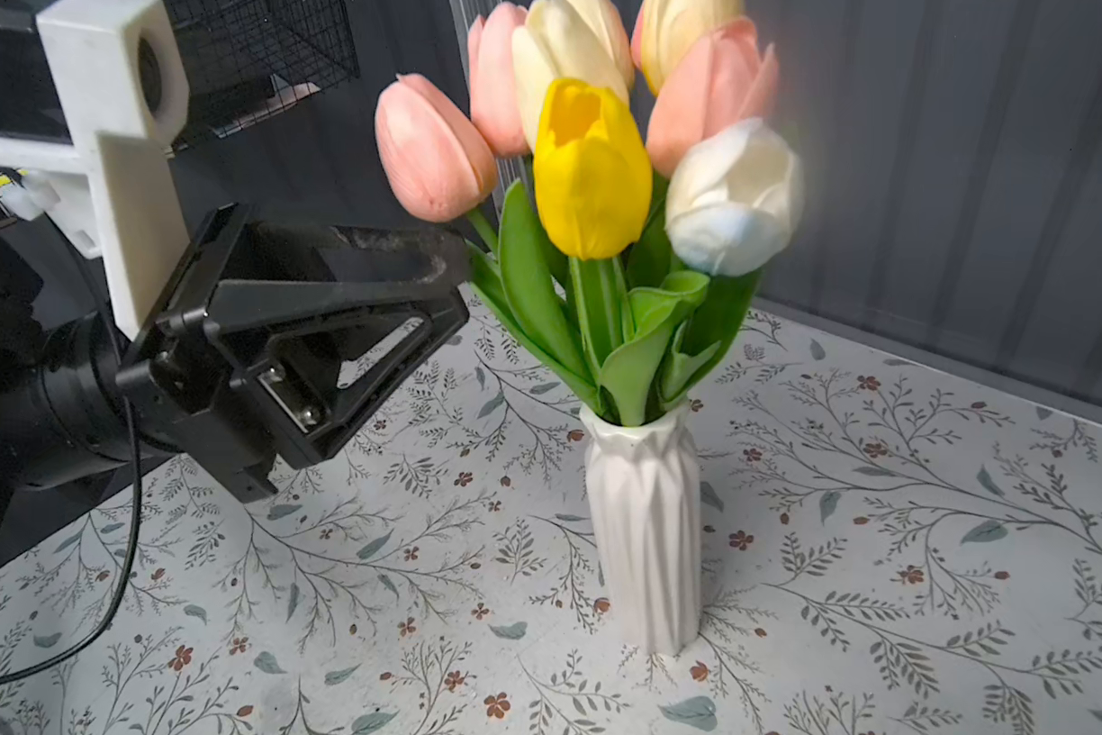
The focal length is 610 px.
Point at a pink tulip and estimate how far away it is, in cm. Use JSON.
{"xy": [438, 158], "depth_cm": 19.6}
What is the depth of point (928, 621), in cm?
37.1
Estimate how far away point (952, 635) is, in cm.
36.3
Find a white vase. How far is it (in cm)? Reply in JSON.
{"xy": [642, 462], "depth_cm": 28.6}
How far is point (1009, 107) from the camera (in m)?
0.406
